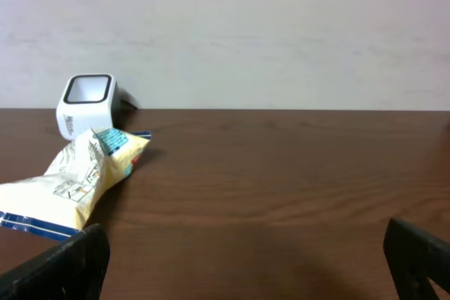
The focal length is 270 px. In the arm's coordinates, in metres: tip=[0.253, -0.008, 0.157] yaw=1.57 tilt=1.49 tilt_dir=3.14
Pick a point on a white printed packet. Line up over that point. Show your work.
White printed packet: at (42, 204)
Spot straight below the gripper: below the picture
Offset right in the picture ≈ -0.194 m
Offset up in the picture ≈ 0.138 m
Picture right, in the arm's axes = (cos(yaw), sin(yaw)) = (cos(1.57), sin(1.57)) = (0.001, 1.000)
Picture up, in the arm's axes = (-sin(yaw), cos(yaw)) = (-1.000, 0.001)
Move = offset right * picture right + offset up * picture up = -0.194 * (0.001, 1.000) + 0.138 * (-1.000, 0.001) = (-0.138, -0.194) m
Target = tip + move = (0.253, -0.008) + (-0.138, -0.194) = (0.115, -0.202) m
Length of the move = sqrt((-0.138)^2 + (-0.194)^2) = 0.238 m
Lined up before the move (within 0.02 m)? 0.238 >= 0.02, so no
